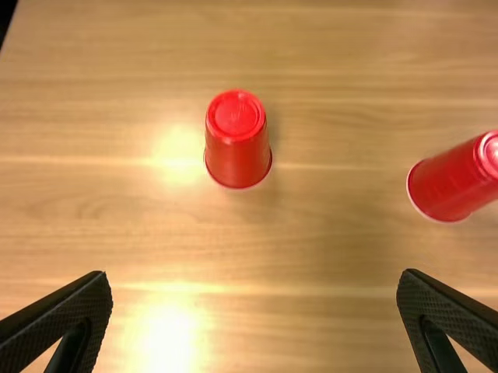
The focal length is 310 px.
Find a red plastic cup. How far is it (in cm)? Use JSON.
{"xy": [237, 155], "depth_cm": 33.0}
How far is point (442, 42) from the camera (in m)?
0.497
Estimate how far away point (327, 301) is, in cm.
36.8
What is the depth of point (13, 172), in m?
0.409
